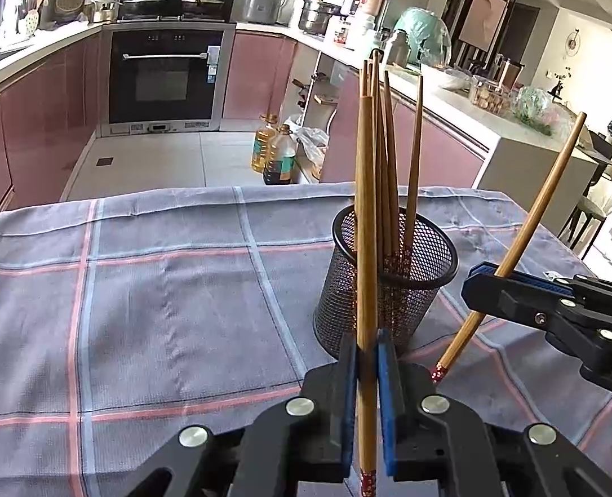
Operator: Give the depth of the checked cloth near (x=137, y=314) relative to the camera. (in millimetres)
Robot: roughly 252 mm
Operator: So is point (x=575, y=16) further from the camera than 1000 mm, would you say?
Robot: yes
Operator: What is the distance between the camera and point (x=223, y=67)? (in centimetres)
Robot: roughly 207.0 cm
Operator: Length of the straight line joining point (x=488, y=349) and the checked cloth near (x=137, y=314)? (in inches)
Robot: roughly 12.0 in
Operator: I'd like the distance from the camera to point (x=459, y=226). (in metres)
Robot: roughly 0.446 m
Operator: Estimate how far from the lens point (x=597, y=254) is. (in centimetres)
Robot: roughly 277.9 cm
